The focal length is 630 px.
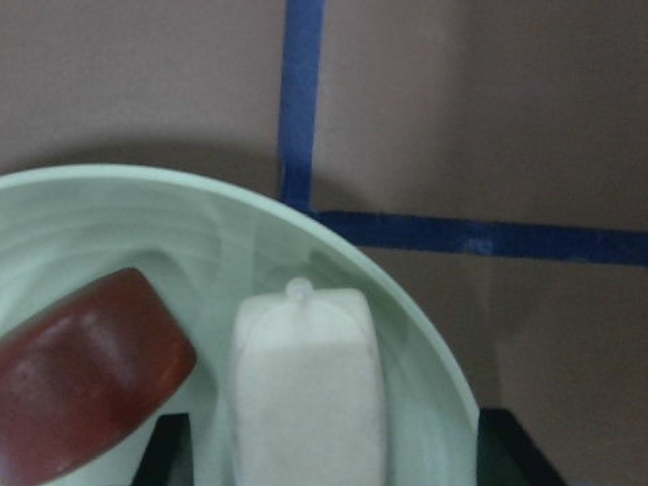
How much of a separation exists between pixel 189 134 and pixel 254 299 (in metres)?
0.051

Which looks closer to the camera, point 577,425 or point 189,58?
point 189,58

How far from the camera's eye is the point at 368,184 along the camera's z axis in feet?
0.577

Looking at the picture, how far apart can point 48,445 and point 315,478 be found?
6.2 centimetres

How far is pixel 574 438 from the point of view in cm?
19.9

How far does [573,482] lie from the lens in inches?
7.96

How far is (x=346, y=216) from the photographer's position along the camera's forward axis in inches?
6.99

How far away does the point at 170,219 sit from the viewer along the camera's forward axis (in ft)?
0.536

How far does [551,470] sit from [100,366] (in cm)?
9.9

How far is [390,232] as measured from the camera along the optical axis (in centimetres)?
17.9

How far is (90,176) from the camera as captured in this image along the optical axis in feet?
0.470

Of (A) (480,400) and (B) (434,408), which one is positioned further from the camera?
(A) (480,400)

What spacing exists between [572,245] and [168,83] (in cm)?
12.0

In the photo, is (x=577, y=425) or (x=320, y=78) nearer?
(x=320, y=78)

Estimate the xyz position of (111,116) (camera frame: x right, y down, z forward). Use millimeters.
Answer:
(-58, -34, 168)

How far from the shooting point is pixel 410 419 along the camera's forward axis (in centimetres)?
17.9

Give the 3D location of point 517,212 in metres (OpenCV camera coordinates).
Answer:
(0.054, -0.009, 0.180)

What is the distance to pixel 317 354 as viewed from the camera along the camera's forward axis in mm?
144

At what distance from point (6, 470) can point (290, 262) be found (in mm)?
85

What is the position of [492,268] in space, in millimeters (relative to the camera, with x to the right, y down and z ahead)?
(48, 7, 184)

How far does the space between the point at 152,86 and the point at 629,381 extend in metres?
0.161
